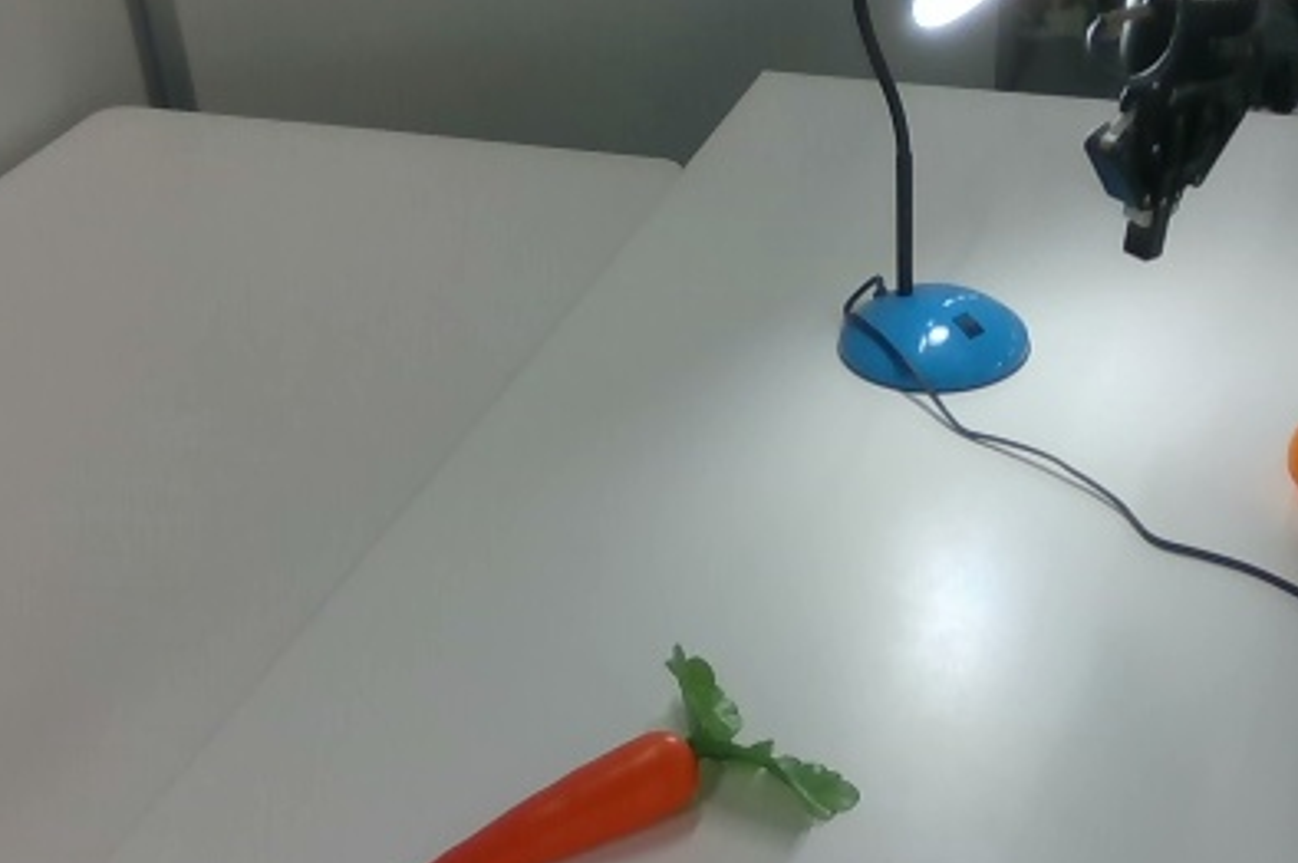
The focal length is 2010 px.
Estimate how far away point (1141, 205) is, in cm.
123.8
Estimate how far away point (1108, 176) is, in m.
1.222
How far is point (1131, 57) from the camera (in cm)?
119.0
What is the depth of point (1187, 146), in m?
1.236
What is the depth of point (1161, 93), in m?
1.196
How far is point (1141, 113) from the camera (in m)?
1.197
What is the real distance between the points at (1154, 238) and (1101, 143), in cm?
9.2
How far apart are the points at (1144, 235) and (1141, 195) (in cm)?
4.0
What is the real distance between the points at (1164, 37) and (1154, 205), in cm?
11.6
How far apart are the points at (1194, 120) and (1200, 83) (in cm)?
4.7
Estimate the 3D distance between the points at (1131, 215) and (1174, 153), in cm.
5.3
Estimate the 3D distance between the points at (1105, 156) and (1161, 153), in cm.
4.5
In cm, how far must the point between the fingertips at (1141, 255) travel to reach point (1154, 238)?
2.1
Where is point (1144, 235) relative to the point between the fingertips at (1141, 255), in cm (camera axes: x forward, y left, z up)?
-2.1, 0.2, 0.9
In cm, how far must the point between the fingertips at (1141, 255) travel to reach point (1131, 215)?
3.4
